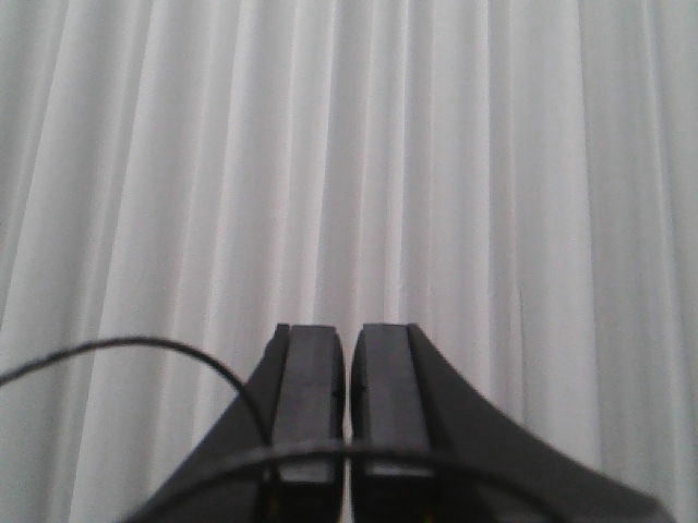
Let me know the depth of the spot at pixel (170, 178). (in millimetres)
887 mm
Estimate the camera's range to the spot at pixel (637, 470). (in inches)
30.5 in
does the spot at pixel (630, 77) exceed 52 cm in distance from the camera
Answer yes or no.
yes
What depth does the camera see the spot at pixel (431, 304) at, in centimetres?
82.0 cm
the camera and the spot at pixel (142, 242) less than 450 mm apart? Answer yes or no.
no
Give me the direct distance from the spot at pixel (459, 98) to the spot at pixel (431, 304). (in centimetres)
34.7 cm
